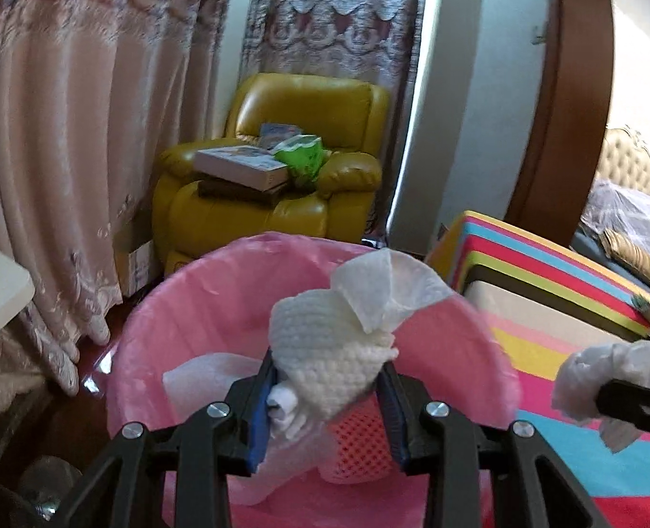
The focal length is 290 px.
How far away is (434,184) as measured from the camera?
1.549m

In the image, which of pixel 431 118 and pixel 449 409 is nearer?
pixel 449 409

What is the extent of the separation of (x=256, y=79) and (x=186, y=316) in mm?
1706

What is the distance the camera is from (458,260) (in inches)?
16.68

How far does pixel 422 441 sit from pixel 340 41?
197.0cm

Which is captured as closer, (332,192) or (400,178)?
(332,192)

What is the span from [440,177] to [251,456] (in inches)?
66.69

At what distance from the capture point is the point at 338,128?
138.7cm

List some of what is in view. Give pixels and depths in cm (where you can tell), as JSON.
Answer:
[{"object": "crumpled wipe", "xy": [337, 345], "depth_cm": 9.2}, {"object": "white sheet", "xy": [213, 380]}, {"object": "pink bin", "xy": [480, 345], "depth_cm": 17.7}]

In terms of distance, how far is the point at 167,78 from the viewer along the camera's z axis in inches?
38.31

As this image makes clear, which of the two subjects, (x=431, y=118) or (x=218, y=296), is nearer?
(x=218, y=296)

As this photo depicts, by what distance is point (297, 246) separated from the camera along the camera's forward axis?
0.827 feet

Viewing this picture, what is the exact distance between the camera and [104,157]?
0.757 meters

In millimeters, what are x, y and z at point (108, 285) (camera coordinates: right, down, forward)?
(-849, 68, 923)

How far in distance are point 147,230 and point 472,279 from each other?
1282 mm

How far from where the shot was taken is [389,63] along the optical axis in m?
1.416

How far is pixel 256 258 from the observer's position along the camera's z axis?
243 millimetres

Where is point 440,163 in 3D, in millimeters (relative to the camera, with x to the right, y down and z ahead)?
(636, -570, 1482)
